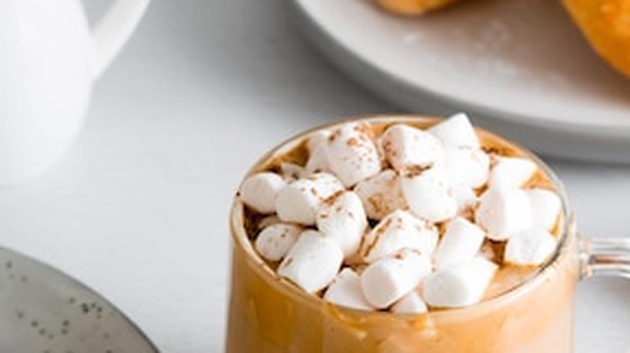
(1) what length is the pile of marshmallows
Solution: End to end, the pile of marshmallows spans about 3.1 in.
(2) Tell me how far into the scene the pile of marshmallows sits, measured from the camera.
Solution: The pile of marshmallows lies at roughly 28.3 in from the camera.
